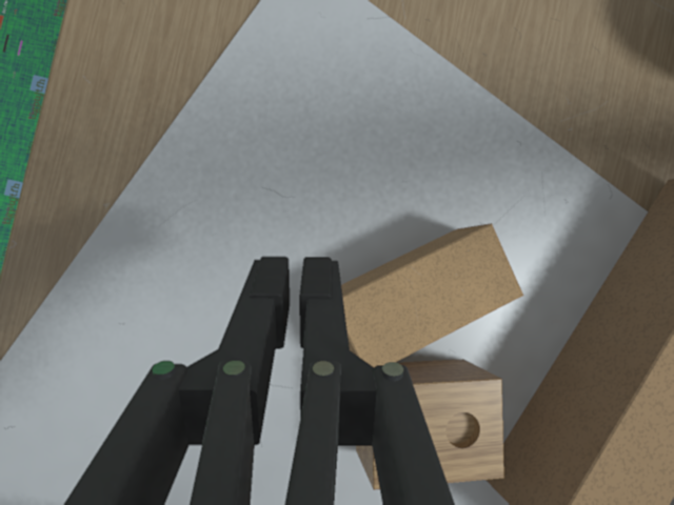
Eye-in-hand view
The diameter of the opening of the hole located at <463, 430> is 1.8 cm.
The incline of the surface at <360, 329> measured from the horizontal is 0 deg.
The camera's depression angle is 82 deg.
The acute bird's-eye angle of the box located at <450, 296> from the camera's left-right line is 25 deg.
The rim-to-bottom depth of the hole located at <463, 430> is 0.6 cm.
